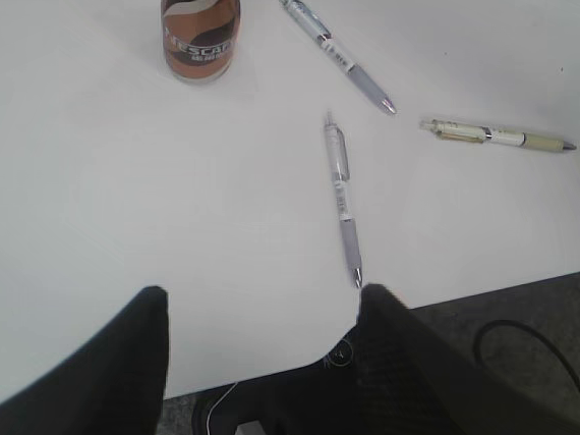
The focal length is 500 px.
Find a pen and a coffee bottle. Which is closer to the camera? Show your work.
Pen: at (296, 7), depth ≈ 44.7 cm
Coffee bottle: at (200, 4), depth ≈ 32.1 cm
Compare the depths: 32.1 < 44.7
Closer to the camera: coffee bottle
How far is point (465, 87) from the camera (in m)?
0.462
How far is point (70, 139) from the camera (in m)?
0.395
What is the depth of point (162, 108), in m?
0.413
